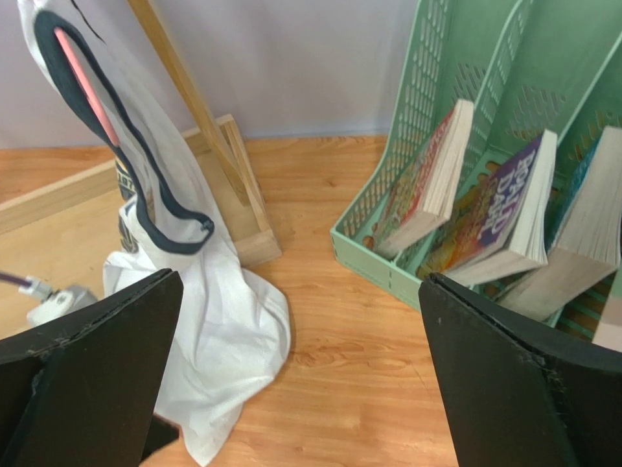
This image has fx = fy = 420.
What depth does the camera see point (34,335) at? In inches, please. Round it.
Point (34,335) sits about 3 inches away.

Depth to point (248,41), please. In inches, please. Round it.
The camera is 21 inches from point (248,41).

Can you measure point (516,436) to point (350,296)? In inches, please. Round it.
I get 18 inches.

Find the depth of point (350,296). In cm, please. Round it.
Depth: 54 centimeters.

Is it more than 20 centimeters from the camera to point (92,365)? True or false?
false

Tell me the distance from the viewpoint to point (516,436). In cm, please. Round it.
Depth: 8 centimeters.

